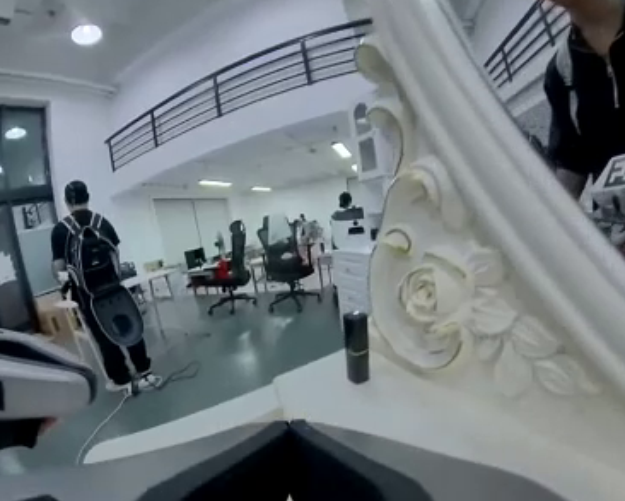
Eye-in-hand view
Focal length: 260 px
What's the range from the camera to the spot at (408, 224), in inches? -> The camera is 9.3 in from the spot at (408, 224).
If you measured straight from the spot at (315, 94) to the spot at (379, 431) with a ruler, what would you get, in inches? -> It comes to 153.7 in.
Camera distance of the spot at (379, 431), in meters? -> It's about 0.177 m away.
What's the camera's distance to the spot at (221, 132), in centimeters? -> I'd estimate 376.4 cm.
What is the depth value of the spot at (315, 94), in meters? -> 3.360 m.
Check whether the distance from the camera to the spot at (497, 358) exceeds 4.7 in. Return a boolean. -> True
